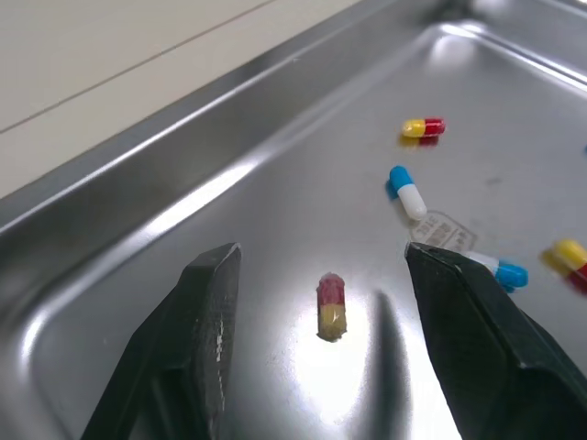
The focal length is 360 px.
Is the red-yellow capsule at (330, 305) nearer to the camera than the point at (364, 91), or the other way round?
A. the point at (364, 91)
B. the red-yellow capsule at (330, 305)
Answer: B
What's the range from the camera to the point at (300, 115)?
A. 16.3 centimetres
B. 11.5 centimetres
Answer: A
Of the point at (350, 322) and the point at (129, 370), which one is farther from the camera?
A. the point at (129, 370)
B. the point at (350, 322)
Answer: B
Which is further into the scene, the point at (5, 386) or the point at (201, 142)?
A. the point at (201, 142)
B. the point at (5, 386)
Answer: A
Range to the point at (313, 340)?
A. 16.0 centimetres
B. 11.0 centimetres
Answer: B
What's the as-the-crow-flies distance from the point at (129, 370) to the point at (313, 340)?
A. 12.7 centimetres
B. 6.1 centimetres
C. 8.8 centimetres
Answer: B
